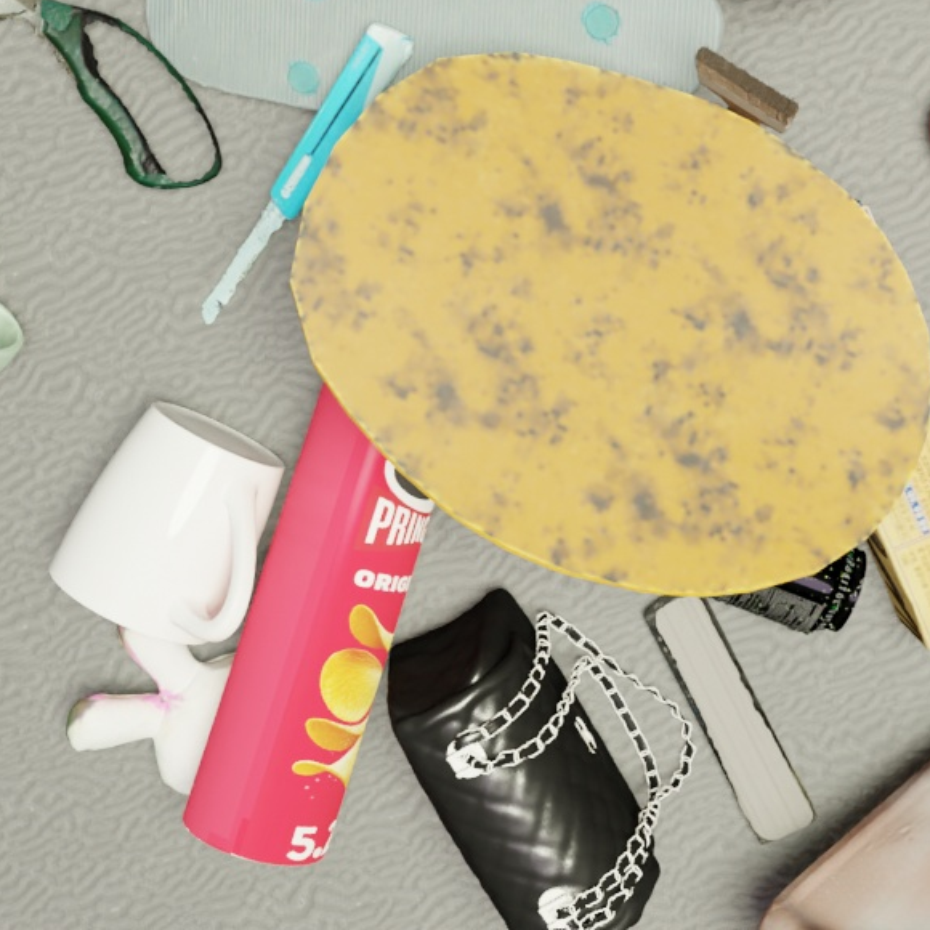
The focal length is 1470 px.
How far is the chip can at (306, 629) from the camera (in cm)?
67.5
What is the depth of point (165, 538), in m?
0.629
